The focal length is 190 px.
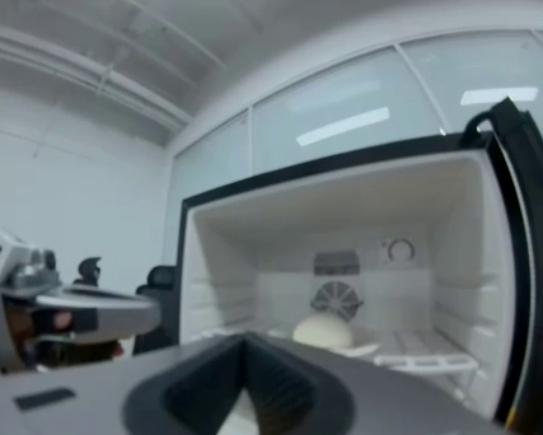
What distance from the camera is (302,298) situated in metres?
0.369

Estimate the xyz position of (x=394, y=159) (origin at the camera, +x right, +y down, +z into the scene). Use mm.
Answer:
(116, -56, 168)

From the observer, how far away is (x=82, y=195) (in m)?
1.195

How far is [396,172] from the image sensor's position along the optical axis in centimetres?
17.3

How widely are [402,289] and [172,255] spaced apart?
1.642 m

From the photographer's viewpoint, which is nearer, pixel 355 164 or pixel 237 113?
pixel 355 164

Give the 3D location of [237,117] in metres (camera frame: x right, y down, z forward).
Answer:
(-0.257, -0.812, 1.468)

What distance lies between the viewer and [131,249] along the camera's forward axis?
148.8 cm

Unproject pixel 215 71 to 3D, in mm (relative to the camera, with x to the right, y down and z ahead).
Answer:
(-590, -1730, 1944)

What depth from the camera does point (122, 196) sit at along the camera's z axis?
4.955ft

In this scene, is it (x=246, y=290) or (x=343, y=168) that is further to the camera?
(x=246, y=290)

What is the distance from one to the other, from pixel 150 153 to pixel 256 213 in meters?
2.160

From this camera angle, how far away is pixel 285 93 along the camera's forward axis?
1.250 metres

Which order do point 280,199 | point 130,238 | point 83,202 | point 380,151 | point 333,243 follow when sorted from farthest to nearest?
point 130,238, point 83,202, point 333,243, point 280,199, point 380,151

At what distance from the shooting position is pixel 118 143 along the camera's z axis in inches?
61.15

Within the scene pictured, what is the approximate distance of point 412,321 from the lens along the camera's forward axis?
0.876ft

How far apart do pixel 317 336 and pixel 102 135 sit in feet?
7.555

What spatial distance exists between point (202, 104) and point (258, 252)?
81.10 inches

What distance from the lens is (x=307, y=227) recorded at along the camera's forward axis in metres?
0.346

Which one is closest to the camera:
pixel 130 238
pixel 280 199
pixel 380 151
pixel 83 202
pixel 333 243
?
pixel 380 151

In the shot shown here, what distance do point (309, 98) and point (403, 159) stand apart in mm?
1184

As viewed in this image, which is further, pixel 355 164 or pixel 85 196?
pixel 85 196

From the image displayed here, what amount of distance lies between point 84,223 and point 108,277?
53.1 centimetres
